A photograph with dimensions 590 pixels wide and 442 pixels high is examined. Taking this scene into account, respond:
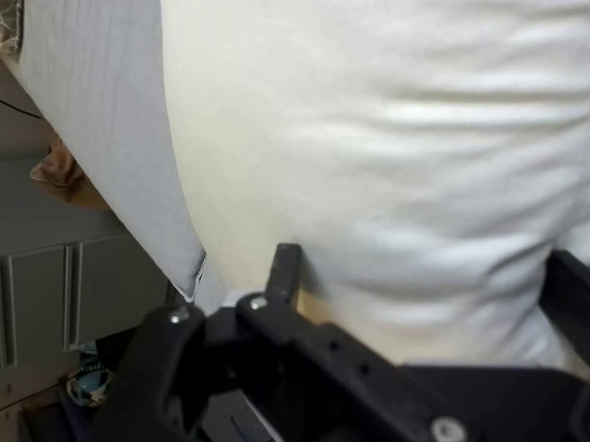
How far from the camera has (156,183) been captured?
22.54 inches

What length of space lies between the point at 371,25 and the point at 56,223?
1523mm

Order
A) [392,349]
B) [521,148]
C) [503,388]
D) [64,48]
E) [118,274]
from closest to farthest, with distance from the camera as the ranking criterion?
[503,388], [521,148], [392,349], [64,48], [118,274]

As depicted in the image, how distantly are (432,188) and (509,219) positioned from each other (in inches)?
1.00

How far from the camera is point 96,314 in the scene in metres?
1.58

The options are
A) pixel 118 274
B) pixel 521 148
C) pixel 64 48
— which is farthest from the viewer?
pixel 118 274

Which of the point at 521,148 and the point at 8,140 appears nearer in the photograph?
the point at 521,148

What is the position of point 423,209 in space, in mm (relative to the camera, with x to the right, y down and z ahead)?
(40, -4, 137)

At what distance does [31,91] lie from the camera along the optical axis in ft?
3.08

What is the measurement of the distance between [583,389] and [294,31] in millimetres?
129

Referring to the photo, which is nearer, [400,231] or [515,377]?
[515,377]

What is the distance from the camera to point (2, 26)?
92.7cm

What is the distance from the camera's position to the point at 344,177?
0.484 ft

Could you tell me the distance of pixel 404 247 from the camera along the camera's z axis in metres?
0.14

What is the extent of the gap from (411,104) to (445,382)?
0.08 meters

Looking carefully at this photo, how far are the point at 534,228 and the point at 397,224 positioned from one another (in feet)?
0.14

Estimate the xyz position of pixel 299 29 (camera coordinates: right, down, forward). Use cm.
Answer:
(0.2, -6.3, 14.8)

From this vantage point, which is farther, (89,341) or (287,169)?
(89,341)

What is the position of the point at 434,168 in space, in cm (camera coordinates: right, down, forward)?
(4.2, -1.6, 13.3)

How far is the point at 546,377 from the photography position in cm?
8.9

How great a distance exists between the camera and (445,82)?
0.416 feet

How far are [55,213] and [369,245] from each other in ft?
5.10

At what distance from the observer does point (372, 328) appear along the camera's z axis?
158mm
